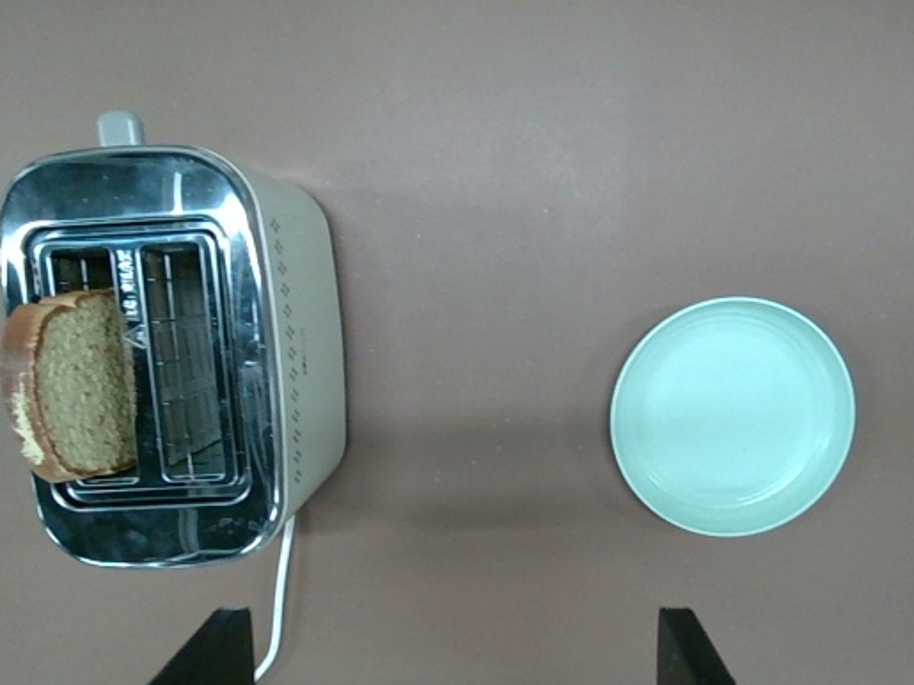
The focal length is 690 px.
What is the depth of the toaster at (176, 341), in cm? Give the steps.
Real span ≈ 24.6 cm
Opposite edges: (152, 145), (204, 563)
Span in the image = √((204 − 152)² + (563 − 145)²) = 421 px
Depth = focal length × real span ÷ span in the image = 690 × 24.6 ÷ 421 = 40.3 cm
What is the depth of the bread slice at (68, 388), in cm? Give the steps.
Real span ≈ 10.1 cm
Opposite edges: (53, 297), (83, 477)
Span in the image = √((83 − 53)² + (477 − 297)²) = 182 px
Depth = focal length × real span ÷ span in the image = 690 × 10.1 ÷ 182 = 38.3 cm
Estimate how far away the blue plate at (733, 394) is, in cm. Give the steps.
Real span ≈ 19.9 cm
Opposite edges: (611, 417), (854, 417)
Span in the image = 854 − 611 = 243 px
Depth = focal length × real span ÷ span in the image = 690 × 19.9 ÷ 243 = 56.5 cm
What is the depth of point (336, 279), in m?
0.572
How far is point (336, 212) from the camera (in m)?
0.565
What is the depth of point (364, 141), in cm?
55.8
